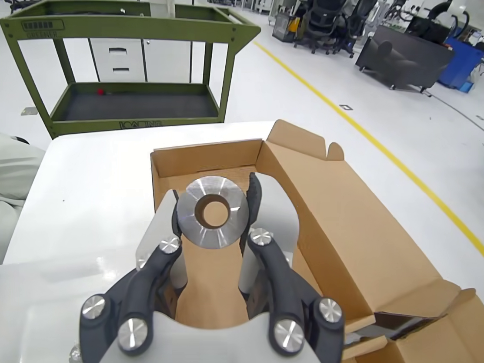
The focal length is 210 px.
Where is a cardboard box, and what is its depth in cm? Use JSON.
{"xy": [354, 252], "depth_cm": 27.4}
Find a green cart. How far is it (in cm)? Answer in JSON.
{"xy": [87, 106], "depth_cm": 86.6}
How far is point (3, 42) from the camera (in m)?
2.38
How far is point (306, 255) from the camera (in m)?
0.31
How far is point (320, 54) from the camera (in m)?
3.45
